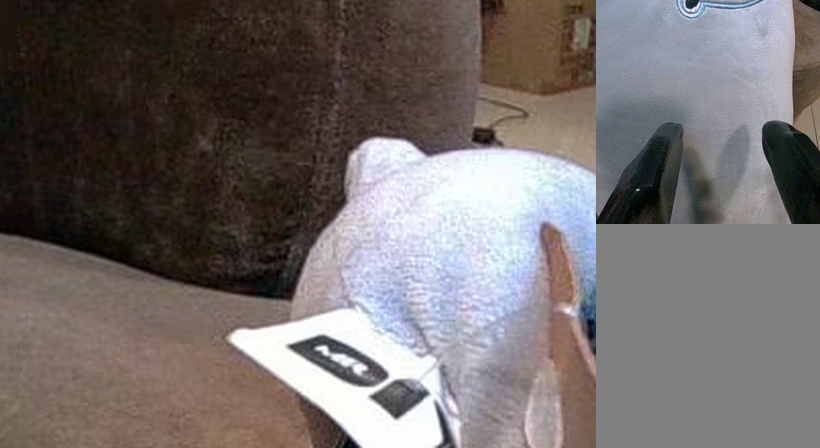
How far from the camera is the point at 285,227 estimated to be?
38.1 centimetres

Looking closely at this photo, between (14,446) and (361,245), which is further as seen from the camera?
(14,446)

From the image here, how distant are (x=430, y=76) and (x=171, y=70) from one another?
11.5 centimetres

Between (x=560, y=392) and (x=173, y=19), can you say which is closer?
(x=560, y=392)

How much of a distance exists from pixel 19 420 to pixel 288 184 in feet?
0.527

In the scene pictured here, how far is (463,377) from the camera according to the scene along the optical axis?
0.089 metres

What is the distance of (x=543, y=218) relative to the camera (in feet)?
0.354

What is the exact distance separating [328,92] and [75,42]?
0.134 m

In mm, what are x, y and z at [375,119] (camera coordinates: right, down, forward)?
(34, -45, 361)

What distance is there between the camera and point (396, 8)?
1.155 feet

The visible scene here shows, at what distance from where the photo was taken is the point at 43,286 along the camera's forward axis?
381mm

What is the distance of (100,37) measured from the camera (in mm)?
406

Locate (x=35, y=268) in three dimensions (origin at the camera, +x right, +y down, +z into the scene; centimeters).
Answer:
(-12.3, 2.2, 41.3)

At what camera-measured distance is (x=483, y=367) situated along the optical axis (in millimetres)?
88

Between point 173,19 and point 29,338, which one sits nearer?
point 29,338

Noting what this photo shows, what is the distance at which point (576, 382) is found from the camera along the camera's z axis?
0.076 m

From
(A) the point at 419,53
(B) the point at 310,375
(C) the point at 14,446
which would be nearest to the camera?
(B) the point at 310,375

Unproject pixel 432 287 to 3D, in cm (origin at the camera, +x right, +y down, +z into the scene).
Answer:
(1.6, 0.8, 9.7)

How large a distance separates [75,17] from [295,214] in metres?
0.142

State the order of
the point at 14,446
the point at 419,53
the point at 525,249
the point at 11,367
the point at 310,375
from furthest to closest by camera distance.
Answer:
the point at 419,53 → the point at 11,367 → the point at 14,446 → the point at 525,249 → the point at 310,375

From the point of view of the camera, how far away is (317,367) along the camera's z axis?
0.082 m

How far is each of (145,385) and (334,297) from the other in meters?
0.194

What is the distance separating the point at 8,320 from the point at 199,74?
13.1 cm
